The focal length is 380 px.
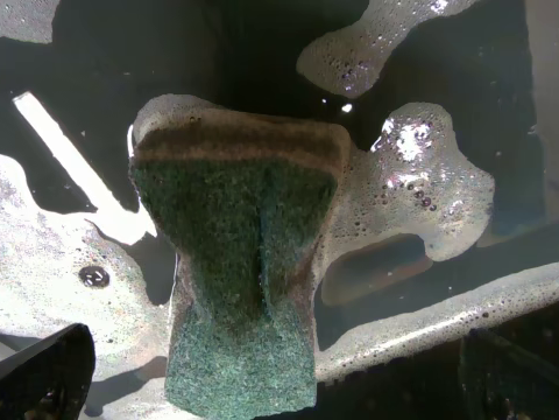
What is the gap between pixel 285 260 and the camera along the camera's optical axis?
91 millimetres

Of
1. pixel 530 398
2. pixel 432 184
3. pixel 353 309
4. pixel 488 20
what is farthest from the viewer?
pixel 353 309

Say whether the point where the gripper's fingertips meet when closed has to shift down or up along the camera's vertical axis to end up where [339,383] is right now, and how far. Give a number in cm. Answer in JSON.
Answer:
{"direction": "down", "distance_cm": 3.6}

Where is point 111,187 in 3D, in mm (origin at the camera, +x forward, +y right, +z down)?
(116, -52, -7)

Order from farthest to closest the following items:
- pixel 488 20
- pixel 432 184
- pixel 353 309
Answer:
pixel 353 309 → pixel 432 184 → pixel 488 20

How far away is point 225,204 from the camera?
3.32 inches

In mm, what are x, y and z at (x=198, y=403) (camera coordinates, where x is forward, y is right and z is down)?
(109, -24, 56)

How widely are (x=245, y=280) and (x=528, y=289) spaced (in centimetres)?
10.8

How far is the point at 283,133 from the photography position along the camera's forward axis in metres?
0.09

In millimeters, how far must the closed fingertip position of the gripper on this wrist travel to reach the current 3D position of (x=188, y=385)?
31

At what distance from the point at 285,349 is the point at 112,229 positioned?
0.223ft

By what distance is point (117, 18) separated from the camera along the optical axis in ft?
0.31

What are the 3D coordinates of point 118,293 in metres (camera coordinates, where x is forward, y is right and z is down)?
(0.135, -0.058, 0.030)

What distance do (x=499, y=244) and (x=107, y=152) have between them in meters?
0.13

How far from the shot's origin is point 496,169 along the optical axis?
0.12 meters

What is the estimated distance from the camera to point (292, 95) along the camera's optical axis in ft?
0.34

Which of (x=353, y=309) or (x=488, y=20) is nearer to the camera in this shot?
(x=488, y=20)

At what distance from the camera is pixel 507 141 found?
0.364 feet

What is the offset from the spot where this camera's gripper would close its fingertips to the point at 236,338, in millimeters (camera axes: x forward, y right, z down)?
(4, -10, 0)

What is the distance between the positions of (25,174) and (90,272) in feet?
0.13

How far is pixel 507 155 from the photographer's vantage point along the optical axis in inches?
4.44

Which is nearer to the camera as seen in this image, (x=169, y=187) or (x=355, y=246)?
(x=169, y=187)

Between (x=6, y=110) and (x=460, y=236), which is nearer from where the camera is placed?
(x=6, y=110)

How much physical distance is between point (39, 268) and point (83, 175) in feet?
0.14

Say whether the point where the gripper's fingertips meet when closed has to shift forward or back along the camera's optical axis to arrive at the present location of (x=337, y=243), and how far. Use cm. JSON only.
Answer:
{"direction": "forward", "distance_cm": 3.2}

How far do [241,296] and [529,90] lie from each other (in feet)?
0.31

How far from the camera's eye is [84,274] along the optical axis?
131 mm
